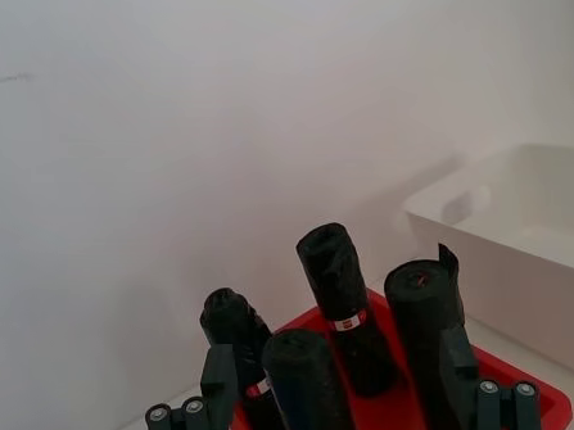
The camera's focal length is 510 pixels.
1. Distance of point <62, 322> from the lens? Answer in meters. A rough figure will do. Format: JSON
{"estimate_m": 0.48}
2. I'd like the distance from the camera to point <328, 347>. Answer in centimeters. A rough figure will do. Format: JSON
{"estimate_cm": 29}
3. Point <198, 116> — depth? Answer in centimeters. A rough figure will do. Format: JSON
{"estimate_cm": 49}
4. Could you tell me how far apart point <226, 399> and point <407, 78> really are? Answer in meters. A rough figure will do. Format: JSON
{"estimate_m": 0.50}
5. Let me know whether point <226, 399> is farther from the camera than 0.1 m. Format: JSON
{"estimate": true}
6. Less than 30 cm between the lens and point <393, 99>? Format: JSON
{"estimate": false}
